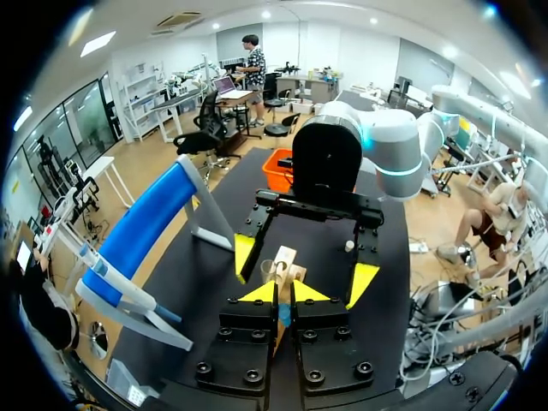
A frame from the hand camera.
Please tell me the depth of the point at (143, 208) as seen from the camera. Measure in cm. Roughly is fine.
22 cm.
Tell me whether the point at (374, 302) is closer to the camera than the point at (154, 92).
Yes.
camera to the point at (232, 95) longer than camera to the point at (179, 181)?
Yes.
How far is the point at (408, 343) from me, looking through this camera in cm? Roughly is fine.
69 cm.
At what distance from the camera does the point at (376, 206) appear in cm? Roughly is fine.
17 cm.
Estimate the distance that separates the point at (154, 92) and the point at (376, 206). Measure in cm. Roughly is fine.
504 cm.
